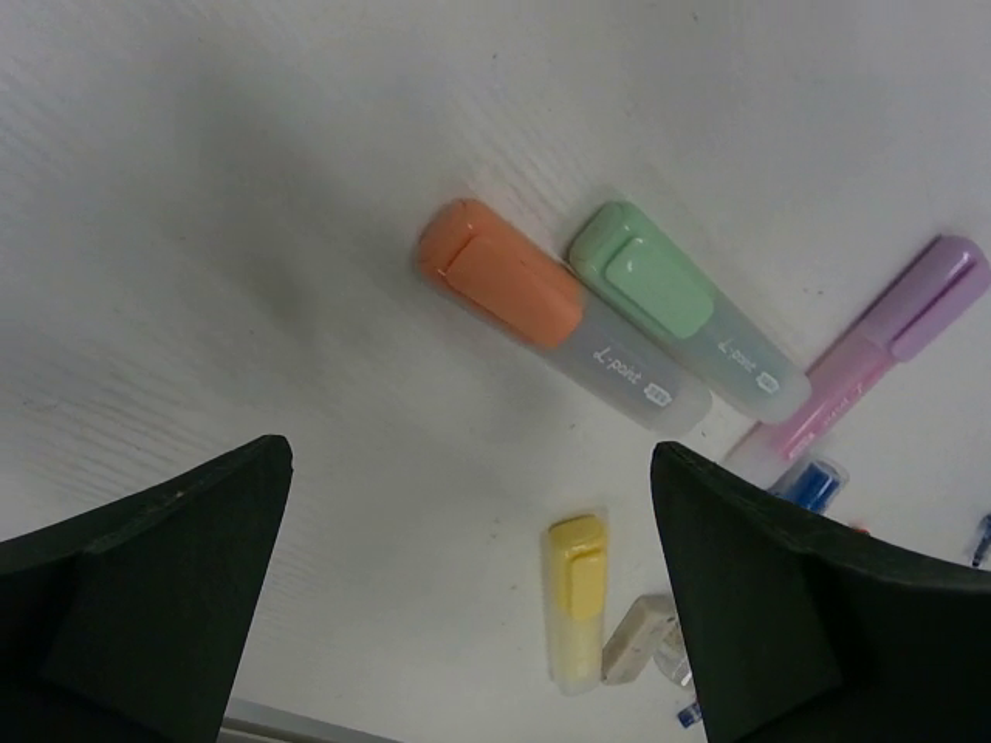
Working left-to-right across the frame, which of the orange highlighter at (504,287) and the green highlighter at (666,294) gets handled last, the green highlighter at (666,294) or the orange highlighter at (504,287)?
the green highlighter
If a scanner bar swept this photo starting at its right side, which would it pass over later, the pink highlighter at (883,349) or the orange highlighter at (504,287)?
the orange highlighter
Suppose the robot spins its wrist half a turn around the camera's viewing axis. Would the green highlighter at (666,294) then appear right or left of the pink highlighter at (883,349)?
right
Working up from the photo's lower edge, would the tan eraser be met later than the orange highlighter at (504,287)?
no
